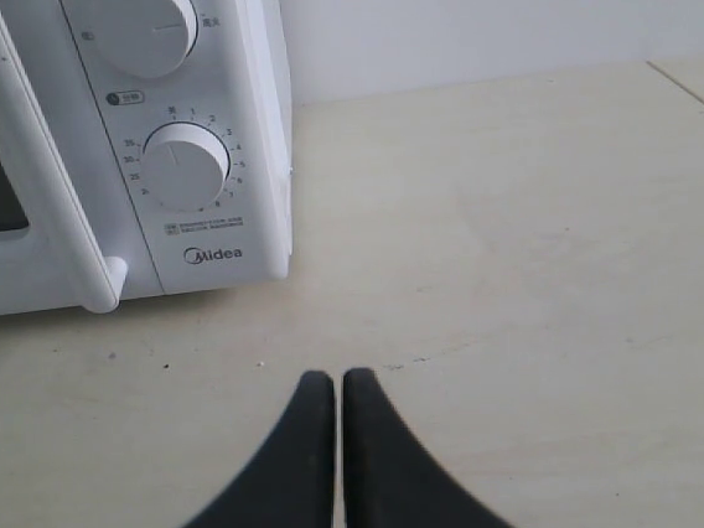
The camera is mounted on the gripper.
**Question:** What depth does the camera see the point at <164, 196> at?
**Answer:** The range from the camera to the point at <164, 196> is 33.1 cm.

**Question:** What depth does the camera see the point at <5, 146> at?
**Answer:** The range from the camera to the point at <5, 146> is 29.4 cm.

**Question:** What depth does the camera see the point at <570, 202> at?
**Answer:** The range from the camera to the point at <570, 202> is 46.9 cm.

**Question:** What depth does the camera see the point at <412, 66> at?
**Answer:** The range from the camera to the point at <412, 66> is 65.0 cm.

